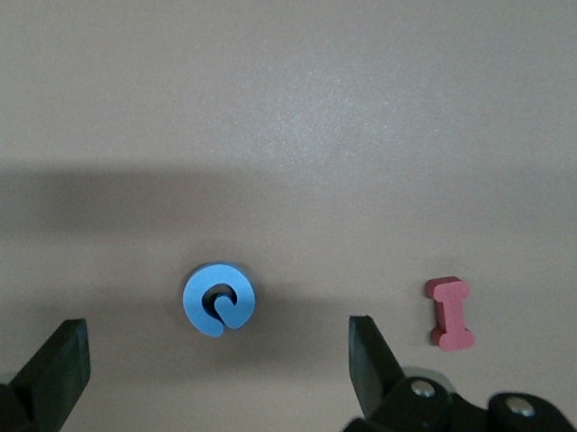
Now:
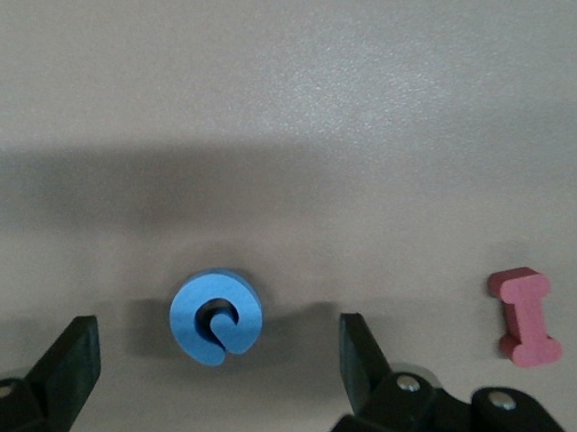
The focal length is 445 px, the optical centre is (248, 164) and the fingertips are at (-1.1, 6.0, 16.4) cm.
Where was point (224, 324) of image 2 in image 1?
[225, 304]
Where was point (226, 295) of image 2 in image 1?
[228, 281]
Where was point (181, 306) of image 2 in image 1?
[192, 289]
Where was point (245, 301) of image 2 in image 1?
[243, 287]
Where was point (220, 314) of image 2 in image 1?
[222, 296]
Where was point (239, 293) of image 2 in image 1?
[239, 280]
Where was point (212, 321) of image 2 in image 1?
[216, 301]
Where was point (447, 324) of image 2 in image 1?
[393, 316]
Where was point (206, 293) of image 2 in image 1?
[213, 279]
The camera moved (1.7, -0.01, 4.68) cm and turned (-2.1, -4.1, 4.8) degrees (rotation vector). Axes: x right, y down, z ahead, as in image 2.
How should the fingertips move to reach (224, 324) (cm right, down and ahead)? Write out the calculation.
Same point in image 1: (225, 304)
Lens distortion: small
Without the rotation = (225, 304) rotated by (2.1, 4.1, -4.8) degrees = (268, 286)
Parallax in x = 268 - 224 = 44 px
Pixels from centre = 268 - 248 = 20 px
Depth = (focal length * move right - pixels from centre * move ahead) / parallax = (445 * 1.7 - 20 * 4.68) / 44 = (756.5 - 93.6) / 44 = 662.9 / 44 = 15.1 cm
Right of the camera = (x - centre x) * depth / focal length = (224 - 248) * 15.1 / 445 = -0.8 cm
Down from the camera = (y - centre y) * depth / focal length = (324 - 164) * 15.1 / 445 = 5.4 cm
From the fingertips = (right, down, depth) - fingertips = (-0.8, 5.4, 15.1) - (-1.1, 6.0, 16.4) = (0.3, -0.6, -1.3) cm
Would closing now pinch that exact spot? yes
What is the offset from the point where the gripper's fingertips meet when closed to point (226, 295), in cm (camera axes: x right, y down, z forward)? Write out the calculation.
Same point in image 1: (228, 281)
Lens distortion: small
Without the rotation = (228, 281) rotated by (2.1, 4.1, -4.8) degrees = (269, 264)
Parallax in x = 269 - 226 = 43 px
Pixels from centre = 269 - 248 = 21 px
Depth = (focal length * move right - pixels from centre * move ahead) / parallax = (445 * 1.7 - 21 * 4.68) / 43 = (756.5 - 98.28) / 43 = 658.22 / 43 = 15.3 cm
Right of the camera = (x - centre x) * depth / focal length = (226 - 248) * 15.3 / 445 = -0.8 cm
Down from the camera = (y - centre y) * depth / focal length = (295 - 164) * 15.3 / 445 = 4.5 cm
From the fingertips = (right, down, depth) - fingertips = (-0.8, 4.5, 15.3) - (-1.1, 6.0, 16.4) = (0.3, -1.5, -1.1) cm
Would closing now pinch that exact spot? maybe
